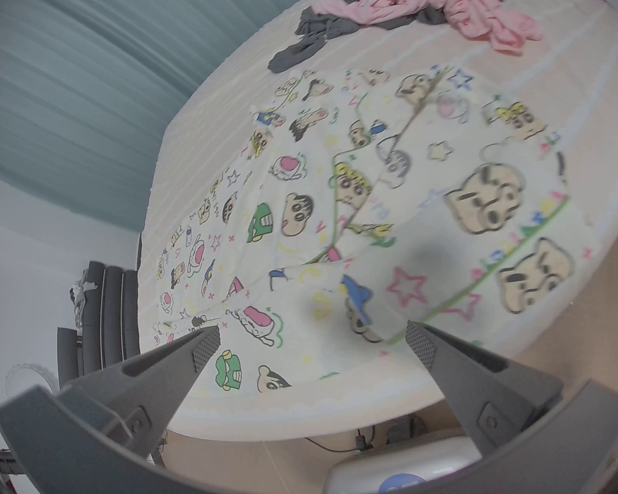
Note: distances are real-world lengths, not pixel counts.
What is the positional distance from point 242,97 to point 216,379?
57.1 centimetres

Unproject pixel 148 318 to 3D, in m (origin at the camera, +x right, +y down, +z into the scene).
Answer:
(-0.385, 0.179, 0.385)

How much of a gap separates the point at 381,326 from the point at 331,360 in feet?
0.16

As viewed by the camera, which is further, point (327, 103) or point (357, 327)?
point (327, 103)

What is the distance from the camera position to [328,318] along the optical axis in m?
0.16

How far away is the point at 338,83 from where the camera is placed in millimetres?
225

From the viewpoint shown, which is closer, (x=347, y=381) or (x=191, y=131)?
(x=347, y=381)

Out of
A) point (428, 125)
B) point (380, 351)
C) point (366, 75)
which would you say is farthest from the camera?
point (366, 75)

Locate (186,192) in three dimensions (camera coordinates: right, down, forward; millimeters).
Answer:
(-289, -125, 408)

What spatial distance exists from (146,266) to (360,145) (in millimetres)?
610

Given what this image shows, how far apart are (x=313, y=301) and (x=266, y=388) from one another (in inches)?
3.82

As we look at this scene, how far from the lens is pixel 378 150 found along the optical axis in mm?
173

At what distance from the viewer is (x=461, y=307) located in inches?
4.17

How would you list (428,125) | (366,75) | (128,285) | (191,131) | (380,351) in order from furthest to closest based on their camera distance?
1. (128,285)
2. (191,131)
3. (366,75)
4. (428,125)
5. (380,351)

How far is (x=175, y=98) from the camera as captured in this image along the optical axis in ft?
3.28

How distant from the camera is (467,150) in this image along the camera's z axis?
131 mm

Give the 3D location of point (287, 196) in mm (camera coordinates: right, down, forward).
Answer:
(-25, -58, 223)

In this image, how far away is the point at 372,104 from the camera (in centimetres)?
17.6

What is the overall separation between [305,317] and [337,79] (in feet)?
1.02

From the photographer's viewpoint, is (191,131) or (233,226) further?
(191,131)

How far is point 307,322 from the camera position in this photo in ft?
0.54

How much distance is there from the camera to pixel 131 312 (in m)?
1.34

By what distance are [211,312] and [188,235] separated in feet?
0.62
